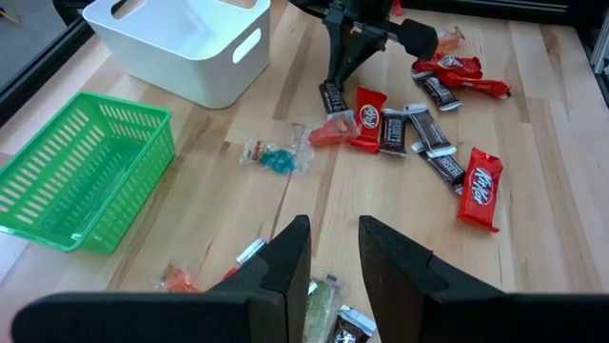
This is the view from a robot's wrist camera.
Q1. Someone directly in front of the camera, looking back at it, wants to face the red wrapper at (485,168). Should they turn left or right?
A1. Left

Q2. In the camera's view, which way, right or left, should the red wrapper be pushed to move it away from the gripper?
A2. Right

Q3. Which way should the red candy at (444,63) slide to reach the nearer side edge of the photo, left or right?
A3. Right

Q4. If objects were handed over in order from the top of the image to the bottom, which of the red candy at (444,63) or the red wrapper would be handed over last?
A4. The red wrapper

